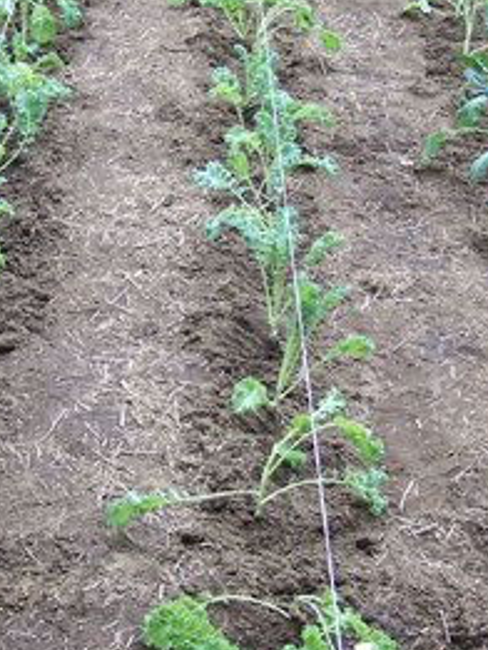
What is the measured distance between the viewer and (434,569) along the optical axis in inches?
131

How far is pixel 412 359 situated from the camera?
13.4 ft

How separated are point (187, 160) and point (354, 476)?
6.36ft

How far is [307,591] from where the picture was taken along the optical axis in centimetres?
324

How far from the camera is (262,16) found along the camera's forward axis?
5937 mm

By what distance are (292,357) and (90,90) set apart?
7.07ft

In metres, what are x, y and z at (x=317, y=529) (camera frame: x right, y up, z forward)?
(0.17, -0.47, 3.43)

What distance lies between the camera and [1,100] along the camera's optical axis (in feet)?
17.9

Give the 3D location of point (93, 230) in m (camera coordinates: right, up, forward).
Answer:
(-0.48, 0.30, 4.62)

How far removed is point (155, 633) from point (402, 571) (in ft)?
2.34

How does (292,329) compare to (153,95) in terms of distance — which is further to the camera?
(153,95)

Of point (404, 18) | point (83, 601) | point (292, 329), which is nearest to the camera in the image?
point (83, 601)

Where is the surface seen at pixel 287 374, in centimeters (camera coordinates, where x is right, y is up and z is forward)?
(11, -13, 386)

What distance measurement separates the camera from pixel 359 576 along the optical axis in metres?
3.30

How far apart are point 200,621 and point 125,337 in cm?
137

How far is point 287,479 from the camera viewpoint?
3.59 m

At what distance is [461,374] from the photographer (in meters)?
4.02

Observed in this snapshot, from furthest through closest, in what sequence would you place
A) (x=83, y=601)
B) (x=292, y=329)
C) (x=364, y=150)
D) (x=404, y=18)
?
(x=404, y=18)
(x=364, y=150)
(x=292, y=329)
(x=83, y=601)

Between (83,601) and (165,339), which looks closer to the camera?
(83,601)

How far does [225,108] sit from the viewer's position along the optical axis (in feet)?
17.9

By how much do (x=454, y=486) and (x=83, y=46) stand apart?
10.0ft

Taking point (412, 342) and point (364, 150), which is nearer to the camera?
point (412, 342)

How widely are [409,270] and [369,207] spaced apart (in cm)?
42
